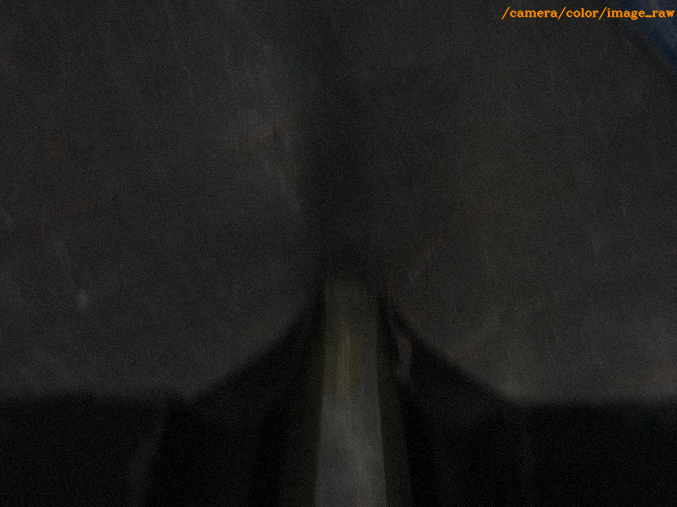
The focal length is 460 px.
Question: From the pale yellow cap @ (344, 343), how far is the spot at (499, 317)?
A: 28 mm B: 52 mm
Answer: B

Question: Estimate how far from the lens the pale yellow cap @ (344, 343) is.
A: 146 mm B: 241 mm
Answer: A

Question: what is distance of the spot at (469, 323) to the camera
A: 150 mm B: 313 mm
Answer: A

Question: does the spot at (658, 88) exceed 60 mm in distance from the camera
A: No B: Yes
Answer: B

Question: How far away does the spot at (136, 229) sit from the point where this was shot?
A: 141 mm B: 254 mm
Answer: A

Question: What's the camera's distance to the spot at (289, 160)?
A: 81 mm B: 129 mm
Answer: B

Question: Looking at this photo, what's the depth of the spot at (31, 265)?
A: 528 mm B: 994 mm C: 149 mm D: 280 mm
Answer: C

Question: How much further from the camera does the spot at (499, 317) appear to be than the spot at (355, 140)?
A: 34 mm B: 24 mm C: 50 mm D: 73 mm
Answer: B

